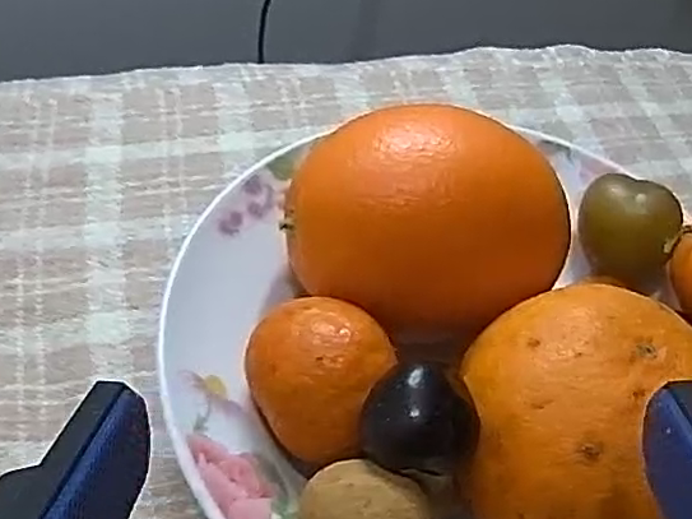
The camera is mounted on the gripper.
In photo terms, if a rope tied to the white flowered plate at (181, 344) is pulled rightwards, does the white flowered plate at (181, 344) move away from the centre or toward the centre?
toward the centre
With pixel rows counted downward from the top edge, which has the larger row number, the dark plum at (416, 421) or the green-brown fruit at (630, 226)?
the dark plum
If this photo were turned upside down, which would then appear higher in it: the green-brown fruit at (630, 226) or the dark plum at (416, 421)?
the dark plum
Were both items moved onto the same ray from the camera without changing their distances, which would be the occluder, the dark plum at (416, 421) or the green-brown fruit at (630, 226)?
the dark plum
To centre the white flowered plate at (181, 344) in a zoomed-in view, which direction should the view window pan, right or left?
left
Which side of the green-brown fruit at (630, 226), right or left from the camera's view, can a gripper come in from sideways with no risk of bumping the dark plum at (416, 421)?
right
